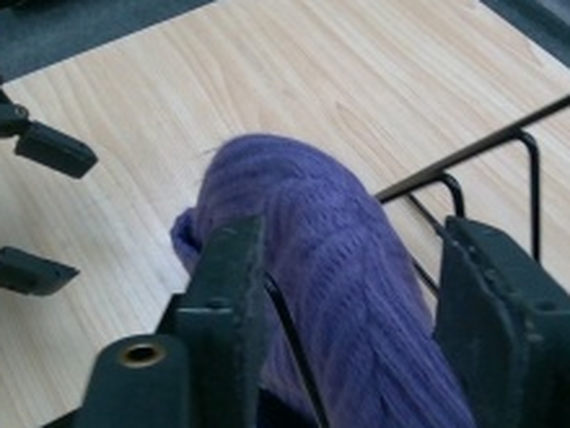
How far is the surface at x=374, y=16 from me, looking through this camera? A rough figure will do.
roughly 48 cm

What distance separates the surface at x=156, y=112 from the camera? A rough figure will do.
roughly 42 cm

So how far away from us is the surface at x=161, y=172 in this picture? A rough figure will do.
roughly 39 cm

